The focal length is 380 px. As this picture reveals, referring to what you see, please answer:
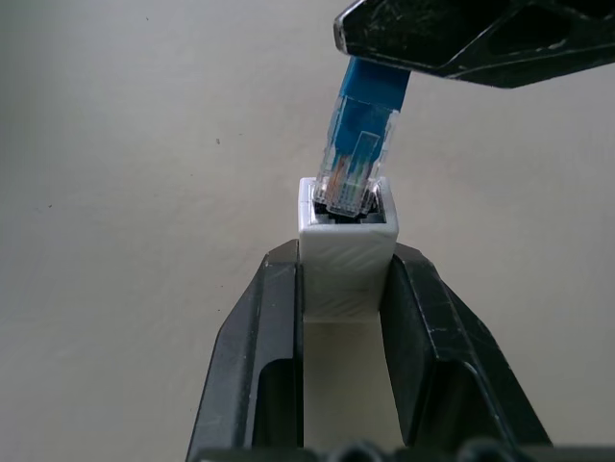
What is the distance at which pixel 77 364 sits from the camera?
3.62 inches

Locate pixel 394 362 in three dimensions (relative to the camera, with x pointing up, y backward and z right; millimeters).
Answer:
(-27, -78, 18)

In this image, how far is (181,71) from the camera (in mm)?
140

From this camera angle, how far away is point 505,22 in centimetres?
6.1

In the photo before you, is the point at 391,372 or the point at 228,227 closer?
the point at 391,372

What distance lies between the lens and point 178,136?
0.13m

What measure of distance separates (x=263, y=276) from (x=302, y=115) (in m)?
0.08

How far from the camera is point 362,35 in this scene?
0.06 m

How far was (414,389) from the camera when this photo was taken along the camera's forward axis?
0.215 feet

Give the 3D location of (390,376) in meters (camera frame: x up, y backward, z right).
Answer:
(-0.030, -0.079, 0.018)

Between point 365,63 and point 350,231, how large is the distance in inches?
1.31

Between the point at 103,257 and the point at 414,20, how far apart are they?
9.6 cm

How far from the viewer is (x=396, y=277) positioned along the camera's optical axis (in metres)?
0.08

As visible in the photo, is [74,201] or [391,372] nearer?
[391,372]

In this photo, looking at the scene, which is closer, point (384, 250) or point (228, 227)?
point (384, 250)

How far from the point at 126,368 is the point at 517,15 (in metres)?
0.11

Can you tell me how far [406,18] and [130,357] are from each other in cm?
9.6

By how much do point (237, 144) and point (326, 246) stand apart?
2.58 inches

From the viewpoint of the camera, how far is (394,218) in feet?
0.27

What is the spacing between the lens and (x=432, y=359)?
61mm

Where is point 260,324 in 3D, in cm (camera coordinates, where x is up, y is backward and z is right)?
(-1.6, -6.6, -0.8)
